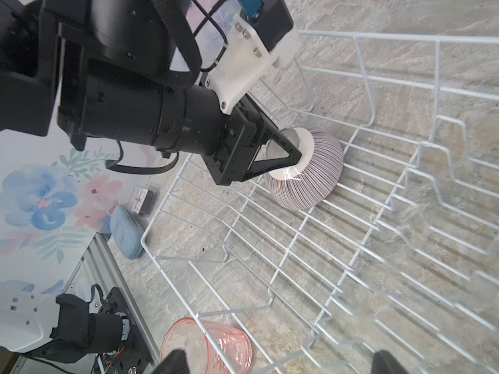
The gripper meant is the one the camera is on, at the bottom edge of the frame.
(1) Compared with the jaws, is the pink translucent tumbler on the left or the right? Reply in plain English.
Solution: Confirmed: left.
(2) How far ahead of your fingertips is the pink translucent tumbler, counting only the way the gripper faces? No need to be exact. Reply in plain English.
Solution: About 10 inches along the axis.
